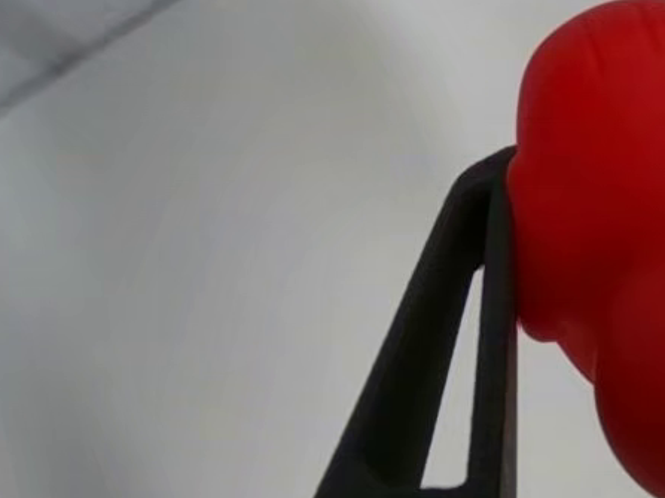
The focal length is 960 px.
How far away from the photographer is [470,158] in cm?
36.6

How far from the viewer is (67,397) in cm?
39.5

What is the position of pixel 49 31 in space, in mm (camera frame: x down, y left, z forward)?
(-84, 104, 407)

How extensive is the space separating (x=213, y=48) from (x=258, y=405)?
0.471ft

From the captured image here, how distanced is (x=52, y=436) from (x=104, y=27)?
16.0 cm

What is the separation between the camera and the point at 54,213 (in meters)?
0.413

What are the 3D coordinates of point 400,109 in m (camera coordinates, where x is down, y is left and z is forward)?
(-0.054, -0.027, 0.379)

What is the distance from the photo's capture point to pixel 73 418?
1.288 ft

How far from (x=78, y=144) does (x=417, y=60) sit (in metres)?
0.138

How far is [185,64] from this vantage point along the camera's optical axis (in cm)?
41.0

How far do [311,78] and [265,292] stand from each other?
0.086 m

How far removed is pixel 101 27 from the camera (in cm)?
41.8

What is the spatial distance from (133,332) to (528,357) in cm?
15.0

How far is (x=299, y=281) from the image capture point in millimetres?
377

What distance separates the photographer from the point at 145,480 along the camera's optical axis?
0.379 meters

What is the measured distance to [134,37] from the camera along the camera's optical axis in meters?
0.419

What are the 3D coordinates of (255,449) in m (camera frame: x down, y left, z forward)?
(0.073, 0.026, 0.369)
